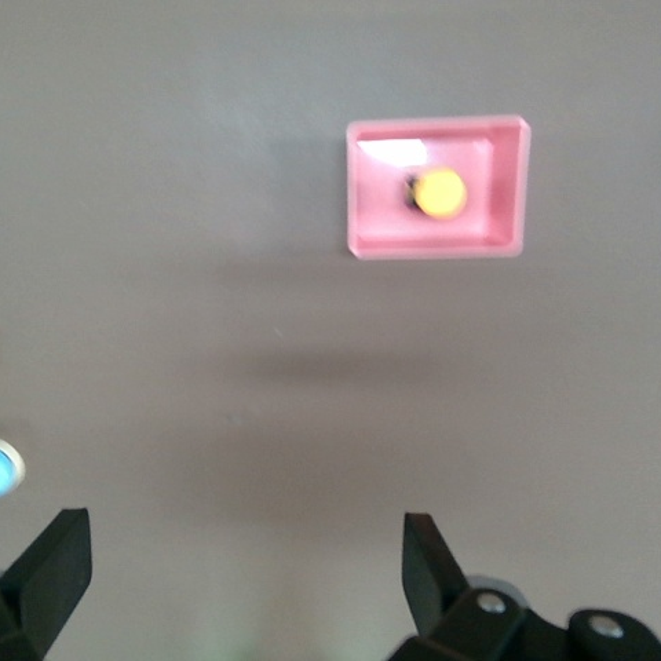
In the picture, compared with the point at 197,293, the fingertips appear lower.
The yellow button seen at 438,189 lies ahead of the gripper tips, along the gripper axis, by 28.6 cm.
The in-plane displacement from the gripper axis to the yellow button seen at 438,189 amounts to 13.7 cm to the right and 14.4 cm up.
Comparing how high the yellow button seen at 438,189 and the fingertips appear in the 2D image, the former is higher.
